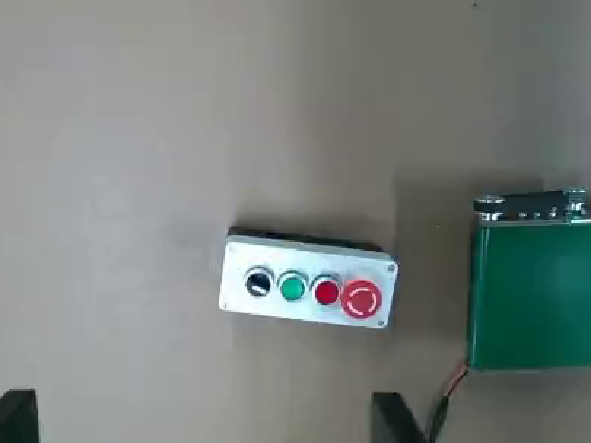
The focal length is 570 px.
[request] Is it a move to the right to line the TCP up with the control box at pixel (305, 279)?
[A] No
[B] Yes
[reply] [B] Yes
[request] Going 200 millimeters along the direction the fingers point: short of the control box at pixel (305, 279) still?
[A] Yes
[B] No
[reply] [A] Yes
